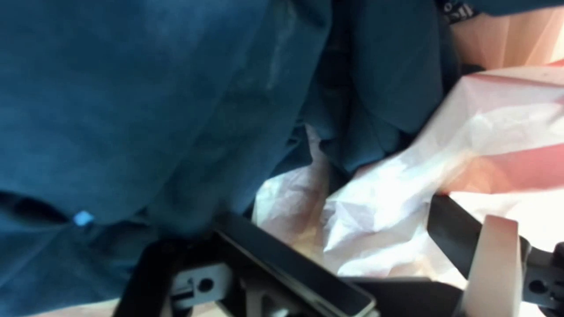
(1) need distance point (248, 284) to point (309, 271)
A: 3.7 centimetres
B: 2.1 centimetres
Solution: B: 2.1 centimetres
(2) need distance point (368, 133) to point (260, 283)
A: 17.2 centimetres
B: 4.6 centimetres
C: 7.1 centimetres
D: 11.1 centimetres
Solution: C: 7.1 centimetres
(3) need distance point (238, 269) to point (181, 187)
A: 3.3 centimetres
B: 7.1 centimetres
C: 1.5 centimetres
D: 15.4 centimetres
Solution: A: 3.3 centimetres
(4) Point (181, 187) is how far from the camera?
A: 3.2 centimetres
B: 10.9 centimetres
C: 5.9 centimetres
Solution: B: 10.9 centimetres
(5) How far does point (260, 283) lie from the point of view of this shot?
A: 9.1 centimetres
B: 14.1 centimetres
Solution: A: 9.1 centimetres
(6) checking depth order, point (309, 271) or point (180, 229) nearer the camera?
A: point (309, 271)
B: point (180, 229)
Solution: A: point (309, 271)
